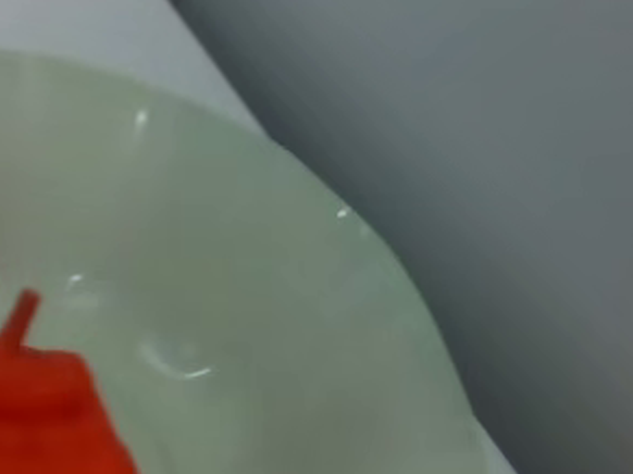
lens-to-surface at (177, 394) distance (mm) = 383
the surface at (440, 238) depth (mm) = 462
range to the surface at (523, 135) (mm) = 419
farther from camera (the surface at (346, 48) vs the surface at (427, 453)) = surface at (346, 48)
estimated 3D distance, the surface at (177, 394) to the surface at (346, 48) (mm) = 154
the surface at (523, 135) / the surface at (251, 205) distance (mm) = 95
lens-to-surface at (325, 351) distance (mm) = 371
